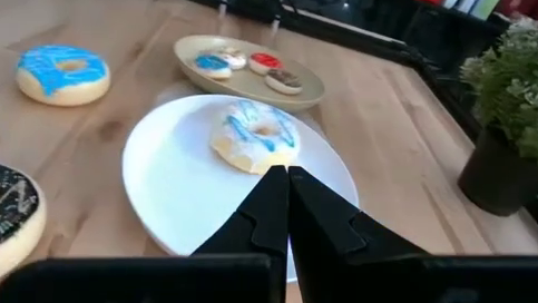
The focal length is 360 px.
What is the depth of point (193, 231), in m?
0.253
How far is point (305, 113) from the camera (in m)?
0.457
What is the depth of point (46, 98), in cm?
32.1
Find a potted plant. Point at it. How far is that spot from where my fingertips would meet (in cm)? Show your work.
Where the fingertips would meet: pixel (291, 180), depth: about 10.9 cm
Potted plant: pixel (535, 78), depth: about 32.6 cm
Ahead = object depth - fingertip depth = 32.6 - 10.9 = 21.7 cm
Right of the fingertips: about 24.3 cm
Down from the fingertips: about -5.5 cm
Straight-line distance = sqrt(ahead^2 + right^2 + down^2) = sqrt(21.7^2 + 24.3^2 + (-5.5)^2) = 33.0 cm
